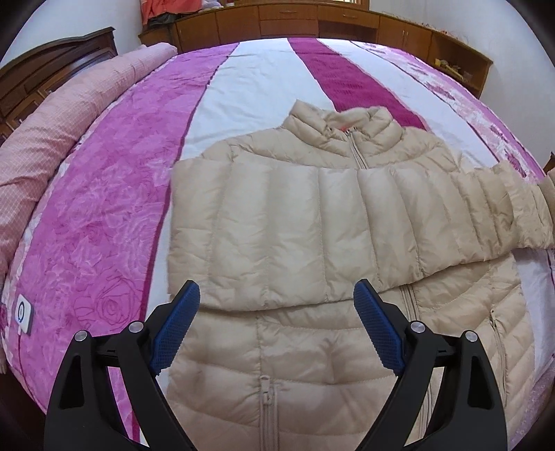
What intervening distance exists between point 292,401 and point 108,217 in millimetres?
336

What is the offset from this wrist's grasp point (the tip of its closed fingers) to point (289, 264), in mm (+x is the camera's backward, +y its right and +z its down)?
(-43, 11, -5)

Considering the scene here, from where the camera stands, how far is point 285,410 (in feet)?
0.391

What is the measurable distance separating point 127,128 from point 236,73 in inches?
13.49

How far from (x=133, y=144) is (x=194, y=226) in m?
0.332

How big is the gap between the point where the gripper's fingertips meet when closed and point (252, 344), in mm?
63

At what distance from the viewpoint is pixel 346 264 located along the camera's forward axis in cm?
17.3

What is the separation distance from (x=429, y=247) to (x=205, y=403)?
0.238 meters

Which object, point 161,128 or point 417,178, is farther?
point 161,128

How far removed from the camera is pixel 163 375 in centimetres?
14.3

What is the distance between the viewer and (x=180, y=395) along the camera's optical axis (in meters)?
0.122

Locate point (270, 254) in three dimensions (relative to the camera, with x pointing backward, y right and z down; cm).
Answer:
(-17.7, -0.4, 2.2)

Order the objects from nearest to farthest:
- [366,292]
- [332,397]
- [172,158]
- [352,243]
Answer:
[366,292]
[332,397]
[352,243]
[172,158]

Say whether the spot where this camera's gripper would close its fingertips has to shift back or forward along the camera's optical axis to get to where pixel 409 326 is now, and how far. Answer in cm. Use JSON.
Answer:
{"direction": "back", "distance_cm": 6.4}

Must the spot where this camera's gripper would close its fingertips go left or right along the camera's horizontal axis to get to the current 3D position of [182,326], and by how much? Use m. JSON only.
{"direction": "left", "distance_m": 0.043}

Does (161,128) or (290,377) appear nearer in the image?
(290,377)

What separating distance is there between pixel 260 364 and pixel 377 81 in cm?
66.7

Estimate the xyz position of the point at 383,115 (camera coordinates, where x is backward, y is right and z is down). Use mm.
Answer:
(-273, 170, -176)

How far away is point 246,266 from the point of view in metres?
0.168

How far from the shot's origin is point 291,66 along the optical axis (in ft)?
1.697

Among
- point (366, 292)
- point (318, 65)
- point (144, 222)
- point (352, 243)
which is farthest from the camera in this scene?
point (318, 65)

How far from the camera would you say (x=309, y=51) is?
2.147 ft

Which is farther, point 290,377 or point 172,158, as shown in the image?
point 172,158

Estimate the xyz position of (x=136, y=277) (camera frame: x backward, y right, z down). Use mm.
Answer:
(-202, -158, 56)

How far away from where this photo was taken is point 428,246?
164 millimetres

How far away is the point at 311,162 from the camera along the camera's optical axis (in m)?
0.255

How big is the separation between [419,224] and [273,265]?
147mm
